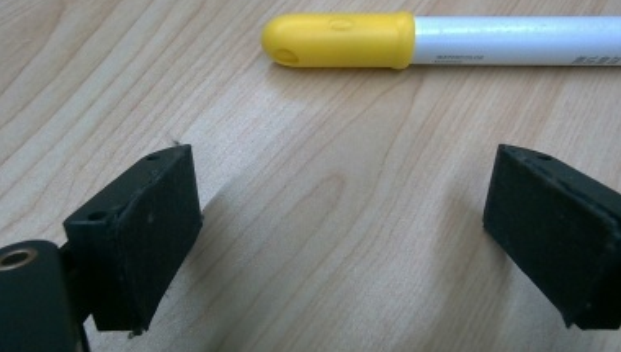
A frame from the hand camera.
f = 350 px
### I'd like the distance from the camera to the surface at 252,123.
112 mm.

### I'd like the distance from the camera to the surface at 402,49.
108 mm.

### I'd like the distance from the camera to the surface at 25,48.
125 mm.

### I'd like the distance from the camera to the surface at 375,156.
107 mm.

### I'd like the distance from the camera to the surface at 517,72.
119 mm.

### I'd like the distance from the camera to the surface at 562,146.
108 mm.

